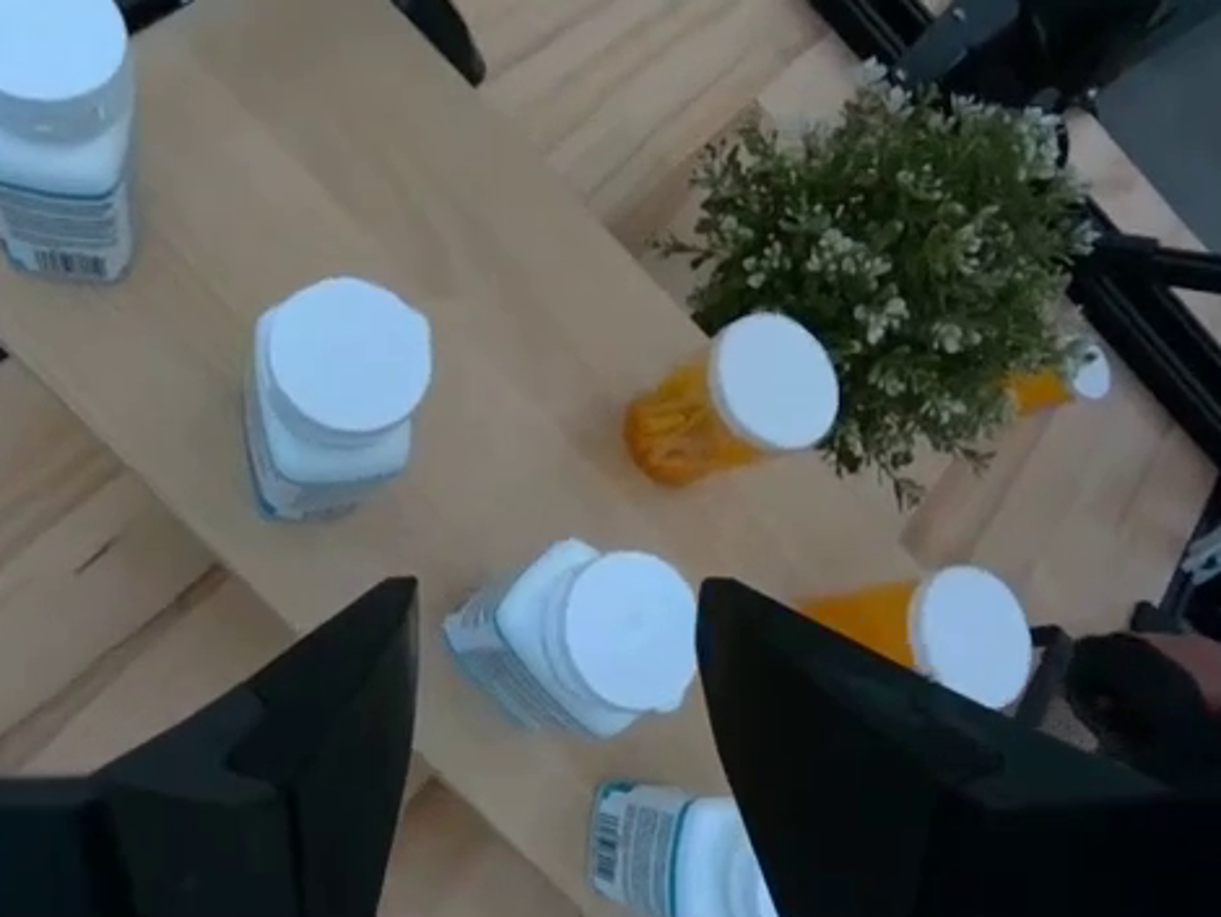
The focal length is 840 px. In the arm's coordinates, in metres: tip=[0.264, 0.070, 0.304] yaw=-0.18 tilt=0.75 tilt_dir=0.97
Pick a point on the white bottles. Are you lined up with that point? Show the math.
White bottles: at (336, 390)
Where the gripper would land if it went straight down: (278, 721)
Gap right in the image ≈ -0.018 m (measured in the arm's xy plane; from this camera angle, the point appears right of the landing spot)
Gap up in the image ≈ 0.066 m
Image right, in the arm's axes = (cos(yaw), sin(yaw)) = (cos(-0.18), sin(-0.18)) = (0.984, -0.179)
Image up, in the arm's axes = (-sin(yaw), cos(yaw)) = (0.179, 0.984)
Move = gap right × image right + gap up × image up = -0.018 × (0.984, -0.179) + 0.066 × (0.179, 0.984) = (-0.006, 0.068) m
Target = tip + move = (0.264, 0.070) + (-0.006, 0.068) = (0.258, 0.138) m
Length of the move = √((-0.006)² + 0.068²) = 0.068 m
Lined up (within 0.02 m)? 0.068 ≥ 0.02, so no
